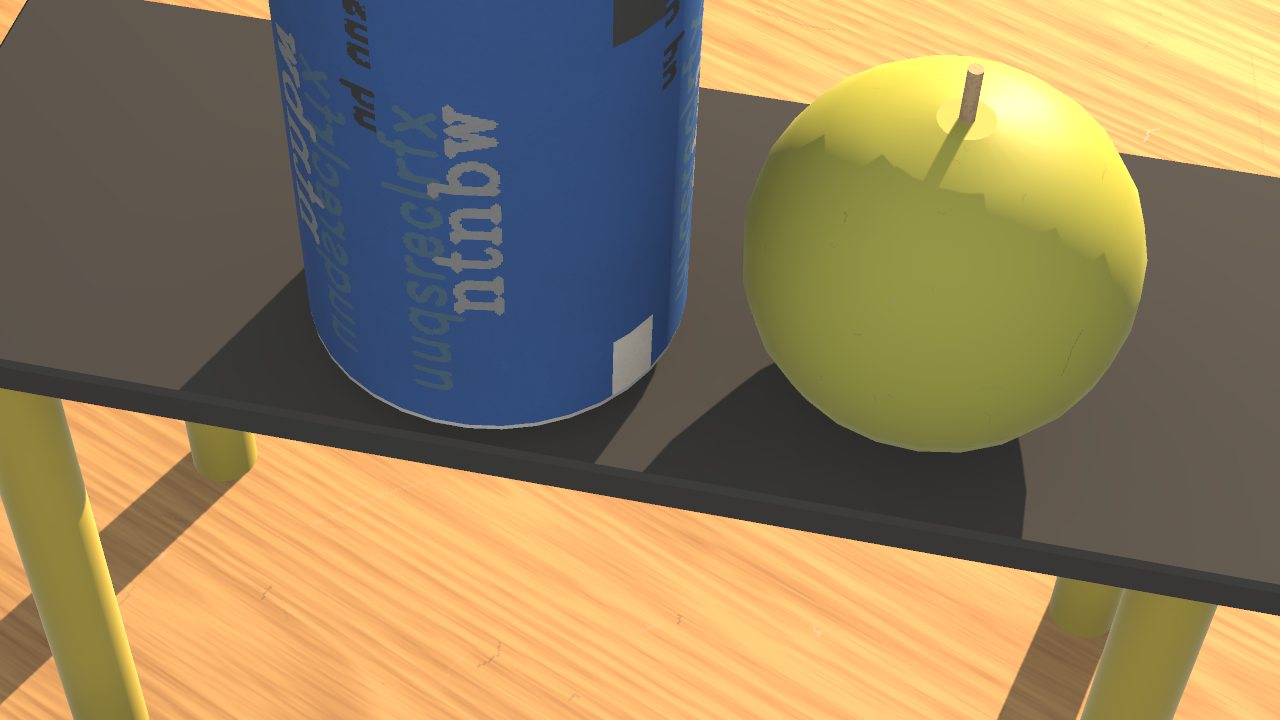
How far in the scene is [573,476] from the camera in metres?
0.368

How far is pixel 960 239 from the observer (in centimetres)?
32.6

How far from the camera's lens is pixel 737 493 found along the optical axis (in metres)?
0.363

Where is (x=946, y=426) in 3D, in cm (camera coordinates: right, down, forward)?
(4.7, 1.0, 34.1)

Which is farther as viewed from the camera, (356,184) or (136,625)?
(136,625)

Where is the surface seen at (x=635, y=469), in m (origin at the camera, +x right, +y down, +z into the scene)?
(-0.001, 0.018, 0.365)

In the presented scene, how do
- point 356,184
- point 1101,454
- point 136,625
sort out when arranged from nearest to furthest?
point 356,184
point 1101,454
point 136,625

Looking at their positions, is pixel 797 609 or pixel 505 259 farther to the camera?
pixel 797 609

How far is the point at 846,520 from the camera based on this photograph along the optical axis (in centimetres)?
36.2

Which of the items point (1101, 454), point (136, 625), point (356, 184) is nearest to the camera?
point (356, 184)

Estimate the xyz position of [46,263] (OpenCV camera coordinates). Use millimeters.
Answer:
(-106, -17, 392)

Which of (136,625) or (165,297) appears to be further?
(136,625)

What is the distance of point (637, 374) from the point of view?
0.371m

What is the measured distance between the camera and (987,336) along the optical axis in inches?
12.93

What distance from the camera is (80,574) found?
0.432 meters

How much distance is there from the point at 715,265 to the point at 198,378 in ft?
0.306

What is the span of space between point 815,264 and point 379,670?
20.3 centimetres

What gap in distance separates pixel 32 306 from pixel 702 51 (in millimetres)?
291

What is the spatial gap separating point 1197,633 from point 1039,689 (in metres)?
0.130

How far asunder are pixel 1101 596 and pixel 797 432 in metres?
0.152

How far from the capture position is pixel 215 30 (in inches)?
17.06

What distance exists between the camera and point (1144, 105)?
626 mm
